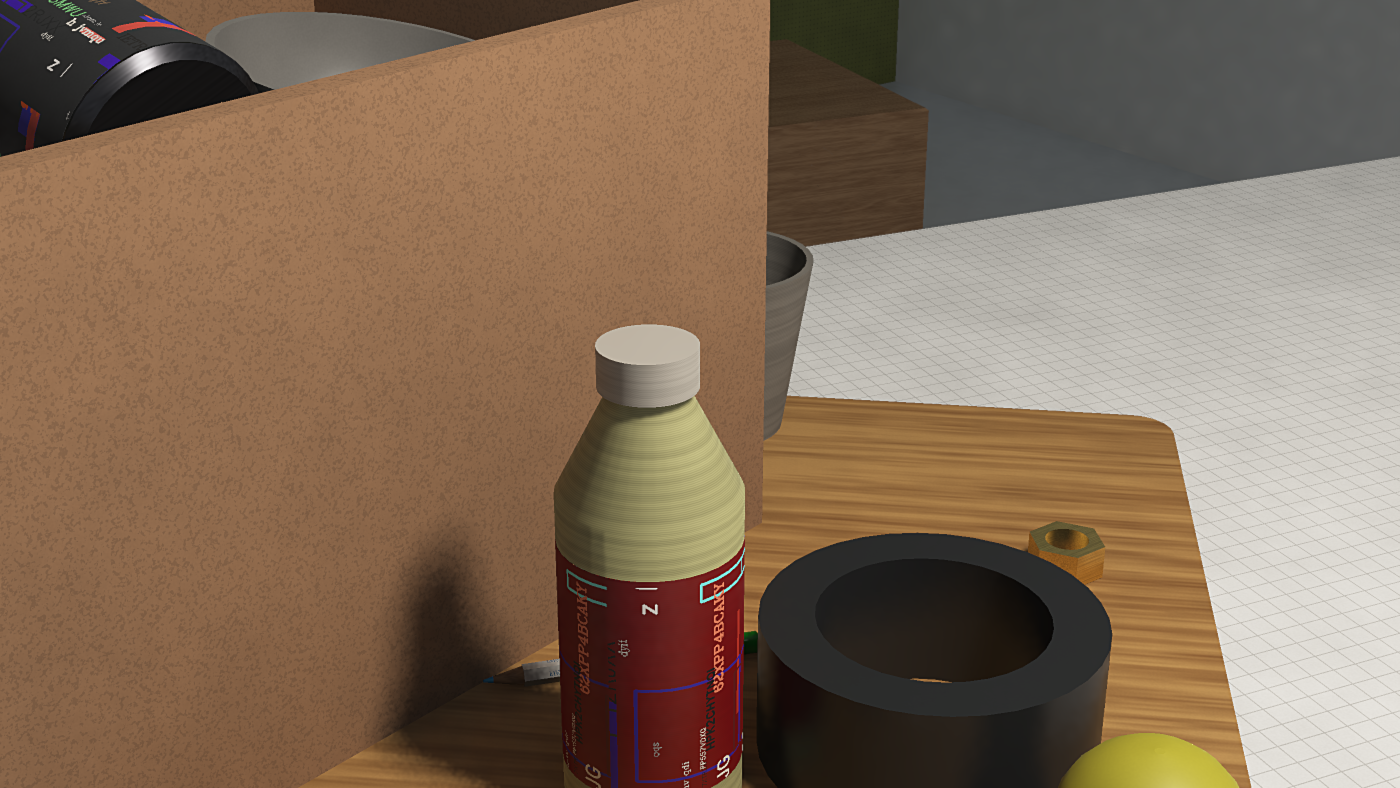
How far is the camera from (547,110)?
1.951ft

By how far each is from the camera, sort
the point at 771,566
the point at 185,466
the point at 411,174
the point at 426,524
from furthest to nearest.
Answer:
the point at 771,566
the point at 426,524
the point at 411,174
the point at 185,466

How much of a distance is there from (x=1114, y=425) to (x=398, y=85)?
416 mm

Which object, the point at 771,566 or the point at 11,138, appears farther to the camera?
the point at 771,566

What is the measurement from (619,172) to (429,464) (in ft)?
0.39

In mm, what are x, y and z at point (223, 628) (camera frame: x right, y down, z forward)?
(-141, 69, 550)

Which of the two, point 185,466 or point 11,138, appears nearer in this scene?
point 185,466

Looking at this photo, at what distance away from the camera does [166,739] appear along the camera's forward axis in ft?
1.79

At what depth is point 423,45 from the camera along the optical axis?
724 mm

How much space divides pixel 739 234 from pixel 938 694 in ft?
0.69

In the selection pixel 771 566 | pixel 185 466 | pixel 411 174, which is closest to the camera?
pixel 185 466

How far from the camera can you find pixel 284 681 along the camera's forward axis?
0.57 metres

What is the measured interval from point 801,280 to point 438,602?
24.7 centimetres

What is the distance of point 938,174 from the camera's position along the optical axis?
11.861ft

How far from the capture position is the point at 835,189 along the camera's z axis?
2889mm

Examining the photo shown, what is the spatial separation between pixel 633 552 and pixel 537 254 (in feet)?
0.42

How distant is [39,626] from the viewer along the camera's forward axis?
1.640ft

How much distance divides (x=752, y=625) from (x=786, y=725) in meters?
0.11

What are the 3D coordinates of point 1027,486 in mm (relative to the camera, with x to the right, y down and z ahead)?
(138, 39, 783)

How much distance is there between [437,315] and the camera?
0.58 m

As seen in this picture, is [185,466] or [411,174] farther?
[411,174]

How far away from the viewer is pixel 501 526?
632mm

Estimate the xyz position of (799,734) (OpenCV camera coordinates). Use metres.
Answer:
(0.031, 0.105, 0.572)
